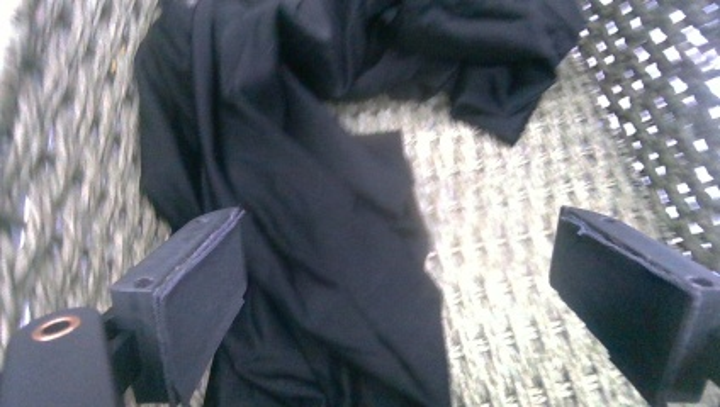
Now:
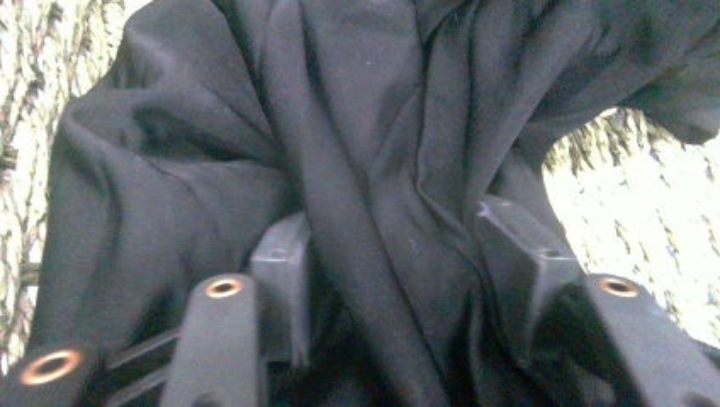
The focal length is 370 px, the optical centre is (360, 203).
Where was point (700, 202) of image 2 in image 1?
[521, 180]
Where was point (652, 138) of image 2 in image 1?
[497, 146]
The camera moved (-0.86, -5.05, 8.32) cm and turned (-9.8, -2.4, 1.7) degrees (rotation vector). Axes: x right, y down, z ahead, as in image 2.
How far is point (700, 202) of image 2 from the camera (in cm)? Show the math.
In image 1: (521, 180)
Lens distortion: small
Corrected for the turn = (521, 180) rotated by (9.8, 2.4, -1.7) degrees = (543, 109)
Parallax in x = 543 - 700 = -157 px
Pixels from centre = 543 - 360 = 183 px
Depth = (focal length * move right - pixels from centre * move ahead) / parallax = (370 * (-0.86) - 183 * 8.32) / (-157) = (-318.2 - 1522.56) / (-157) = -1840.76 / (-157) = 11.7 cm
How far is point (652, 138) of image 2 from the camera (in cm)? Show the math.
In image 1: (497, 146)
Lens distortion: small
Corrected for the turn = (497, 146) rotated by (9.8, 2.4, -1.7) degrees = (519, 73)
Parallax in x = 519 - 652 = -133 px
Pixels from centre = 519 - 360 = 159 px
Depth = (focal length * move right - pixels from centre * move ahead) / parallax = (370 * (-0.86) - 159 * 8.32) / (-133) = (-318.2 - 1322.88) / (-133) = -1641.08 / (-133) = 12.3 cm
